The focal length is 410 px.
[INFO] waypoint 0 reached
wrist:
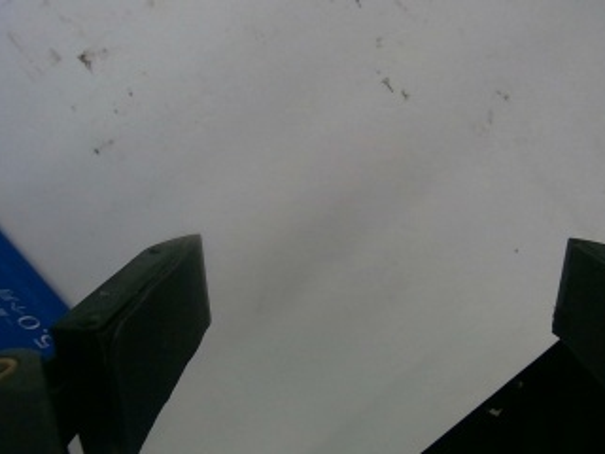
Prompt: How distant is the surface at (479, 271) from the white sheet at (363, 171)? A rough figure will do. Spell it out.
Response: Eight centimetres

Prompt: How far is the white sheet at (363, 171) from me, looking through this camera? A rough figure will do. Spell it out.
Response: Twenty centimetres

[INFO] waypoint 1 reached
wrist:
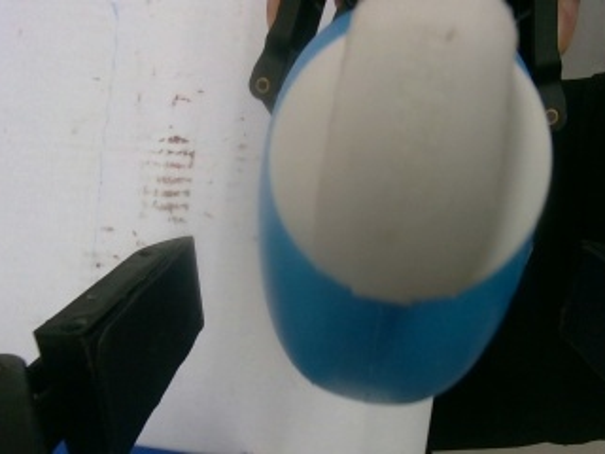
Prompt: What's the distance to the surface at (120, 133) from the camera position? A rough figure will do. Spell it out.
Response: Thirty-five centimetres

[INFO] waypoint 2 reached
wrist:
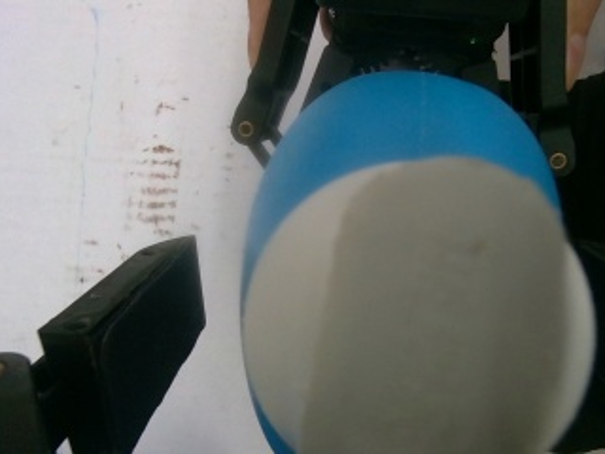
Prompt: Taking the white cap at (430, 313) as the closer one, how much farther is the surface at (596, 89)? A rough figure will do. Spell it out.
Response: Thirty-one centimetres

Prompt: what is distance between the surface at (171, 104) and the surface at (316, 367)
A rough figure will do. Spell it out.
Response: Thirty-three centimetres

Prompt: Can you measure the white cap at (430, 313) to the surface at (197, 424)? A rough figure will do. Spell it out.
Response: Thirty-four centimetres

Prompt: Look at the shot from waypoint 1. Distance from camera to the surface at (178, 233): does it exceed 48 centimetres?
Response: No

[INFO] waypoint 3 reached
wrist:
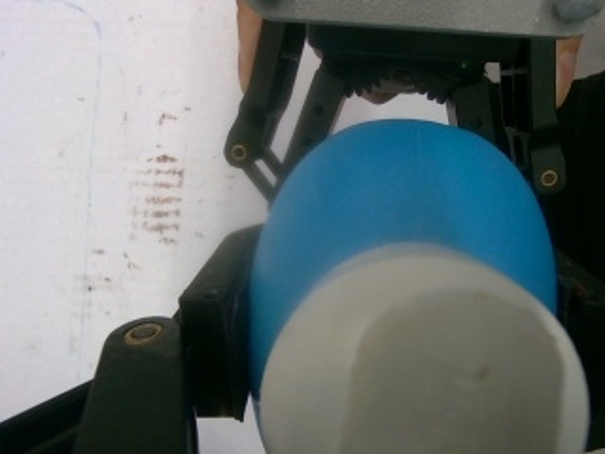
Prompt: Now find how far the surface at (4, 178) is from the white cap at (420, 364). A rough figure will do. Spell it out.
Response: Forty-one centimetres

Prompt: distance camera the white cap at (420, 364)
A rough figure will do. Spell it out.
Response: Five centimetres

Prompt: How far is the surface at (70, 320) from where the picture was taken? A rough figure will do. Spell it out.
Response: Thirty-six centimetres

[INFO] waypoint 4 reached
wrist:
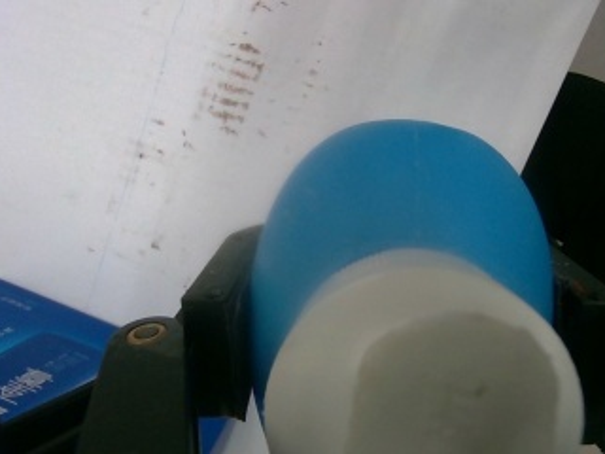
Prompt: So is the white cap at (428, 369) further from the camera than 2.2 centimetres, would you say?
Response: Yes

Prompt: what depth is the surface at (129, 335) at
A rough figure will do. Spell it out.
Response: Seven centimetres

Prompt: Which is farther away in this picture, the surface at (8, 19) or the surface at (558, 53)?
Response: The surface at (8, 19)

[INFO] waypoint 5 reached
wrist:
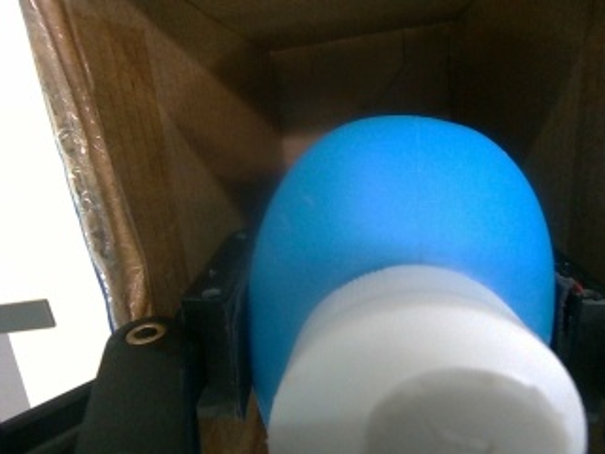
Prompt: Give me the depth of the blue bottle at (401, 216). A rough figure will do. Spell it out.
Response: Six centimetres

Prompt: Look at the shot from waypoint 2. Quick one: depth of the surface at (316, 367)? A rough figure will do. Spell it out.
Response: Five centimetres

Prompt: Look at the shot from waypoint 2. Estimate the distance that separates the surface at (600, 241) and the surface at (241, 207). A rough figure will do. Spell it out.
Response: Twenty-nine centimetres

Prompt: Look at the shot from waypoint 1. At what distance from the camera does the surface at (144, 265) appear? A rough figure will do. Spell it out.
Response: Eight centimetres

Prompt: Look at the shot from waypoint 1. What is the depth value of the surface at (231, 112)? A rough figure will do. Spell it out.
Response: Thirty-four centimetres

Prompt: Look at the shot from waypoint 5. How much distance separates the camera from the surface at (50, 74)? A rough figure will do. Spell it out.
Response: Six centimetres

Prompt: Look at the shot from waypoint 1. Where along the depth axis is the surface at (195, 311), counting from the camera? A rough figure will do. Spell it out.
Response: Ten centimetres

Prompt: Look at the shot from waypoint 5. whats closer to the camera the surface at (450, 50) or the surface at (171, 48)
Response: The surface at (171, 48)

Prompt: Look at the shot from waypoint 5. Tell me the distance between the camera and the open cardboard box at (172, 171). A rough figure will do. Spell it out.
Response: Eight centimetres

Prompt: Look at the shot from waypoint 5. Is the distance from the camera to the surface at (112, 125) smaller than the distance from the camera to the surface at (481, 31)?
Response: Yes

